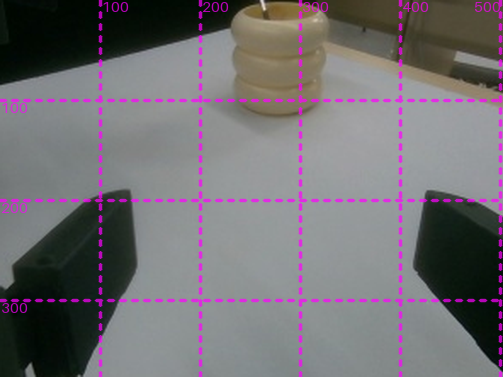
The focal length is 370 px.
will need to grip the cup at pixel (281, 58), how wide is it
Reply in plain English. In reality, the cup at pixel (281, 58) is 0.10 metres wide.
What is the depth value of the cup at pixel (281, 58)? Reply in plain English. Looking through the camera, the cup at pixel (281, 58) is about 0.36 metres away.
